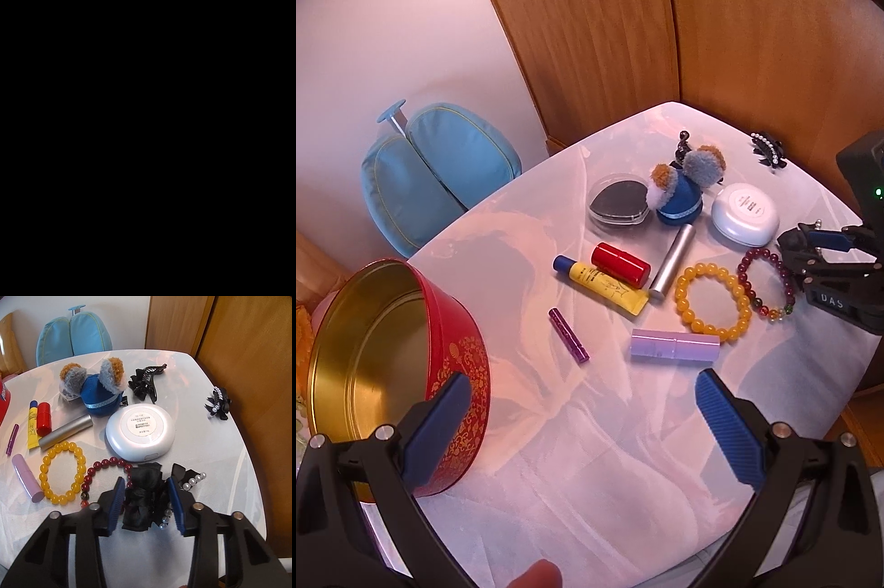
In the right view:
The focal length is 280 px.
Which of the point at (669,360) or the red tin at (404,361) is the shorter distance from the camera? -> the point at (669,360)
Which of the point at (710,180) or the point at (478,138) is the shorter distance from the camera? -> the point at (710,180)
Which of the point at (421,331) or the point at (393,260) is the shorter distance from the camera? -> the point at (393,260)
Which of the point at (374,445) or the point at (666,264) is the shorter distance from the camera? -> the point at (374,445)
Could you work out the distance between the point at (374,445) and the red tin at (404,361)? Roughly is fine. -> approximately 11 inches
